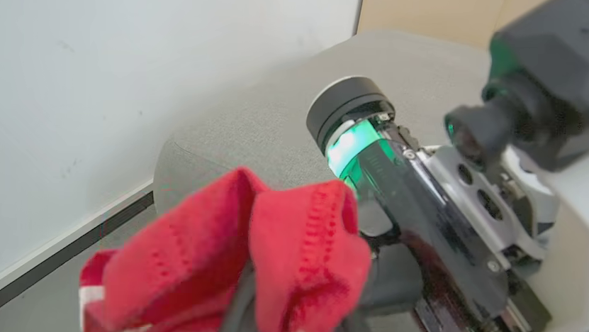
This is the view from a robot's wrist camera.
* **proximity winner pixel (514, 80) vs pixel (223, 87):** pixel (514, 80)
